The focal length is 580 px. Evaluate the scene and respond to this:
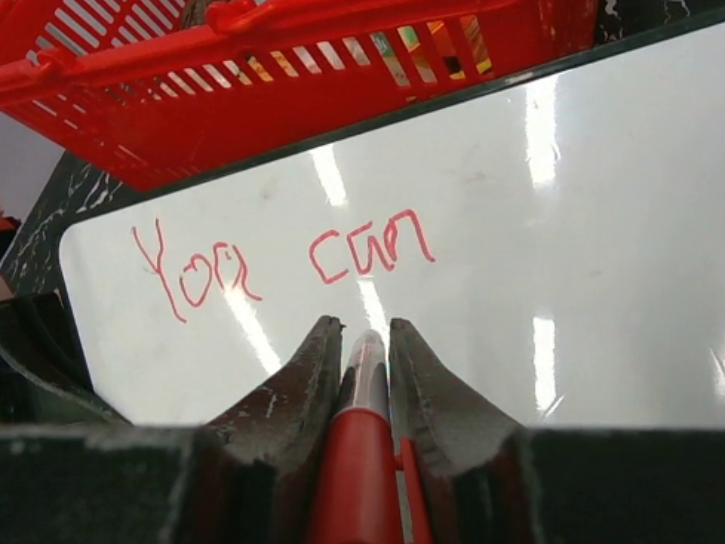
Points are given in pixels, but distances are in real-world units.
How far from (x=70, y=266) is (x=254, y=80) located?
0.154 meters

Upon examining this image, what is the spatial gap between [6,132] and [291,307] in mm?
700

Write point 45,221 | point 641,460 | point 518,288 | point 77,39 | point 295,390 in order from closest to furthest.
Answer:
point 641,460
point 295,390
point 518,288
point 77,39
point 45,221

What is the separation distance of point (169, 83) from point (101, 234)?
102 mm

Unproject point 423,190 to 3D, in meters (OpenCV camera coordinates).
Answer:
(0.027, -0.036, 0.257)

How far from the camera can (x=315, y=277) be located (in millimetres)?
284

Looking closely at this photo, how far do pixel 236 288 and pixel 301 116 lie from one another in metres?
0.122

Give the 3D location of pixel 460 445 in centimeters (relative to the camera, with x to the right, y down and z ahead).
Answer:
(1.2, 2.1, 7.1)

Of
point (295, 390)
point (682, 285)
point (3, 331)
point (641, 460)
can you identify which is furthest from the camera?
point (3, 331)

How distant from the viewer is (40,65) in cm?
35.1

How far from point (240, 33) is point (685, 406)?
253 millimetres

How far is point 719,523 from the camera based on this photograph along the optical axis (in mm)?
31

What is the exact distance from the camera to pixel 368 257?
0.271m

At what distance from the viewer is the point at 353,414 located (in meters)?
0.098

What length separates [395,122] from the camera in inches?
10.14

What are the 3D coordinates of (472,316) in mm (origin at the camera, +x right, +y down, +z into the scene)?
(48, 19, 253)

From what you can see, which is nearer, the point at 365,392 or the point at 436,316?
the point at 365,392

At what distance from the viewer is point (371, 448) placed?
86 millimetres

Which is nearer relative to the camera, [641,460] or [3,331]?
[641,460]

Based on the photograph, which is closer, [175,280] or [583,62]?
[583,62]

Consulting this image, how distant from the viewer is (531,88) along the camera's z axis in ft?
0.760

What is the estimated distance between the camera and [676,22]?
0.681 feet

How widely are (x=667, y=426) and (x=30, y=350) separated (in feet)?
1.124
